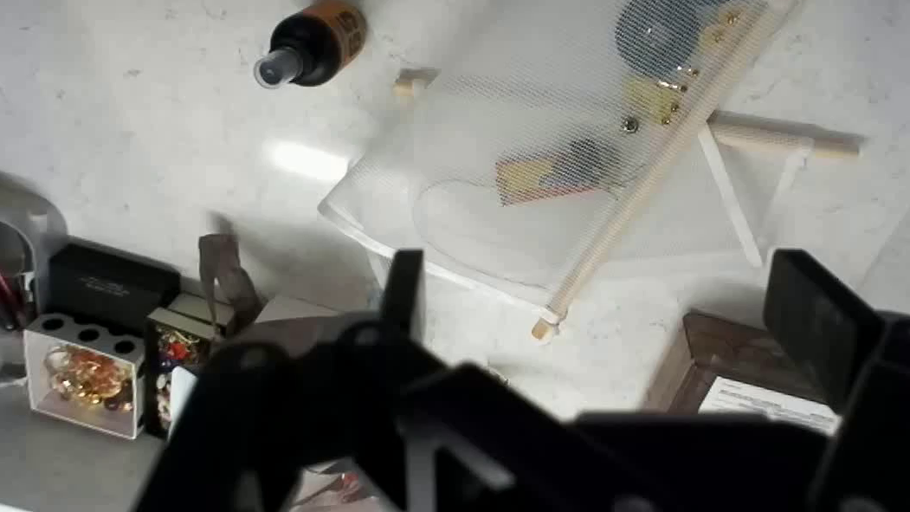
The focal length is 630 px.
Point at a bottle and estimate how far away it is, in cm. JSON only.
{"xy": [317, 38], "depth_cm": 41.3}
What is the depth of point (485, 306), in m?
0.59
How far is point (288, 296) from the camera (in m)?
0.62
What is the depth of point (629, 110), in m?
0.47
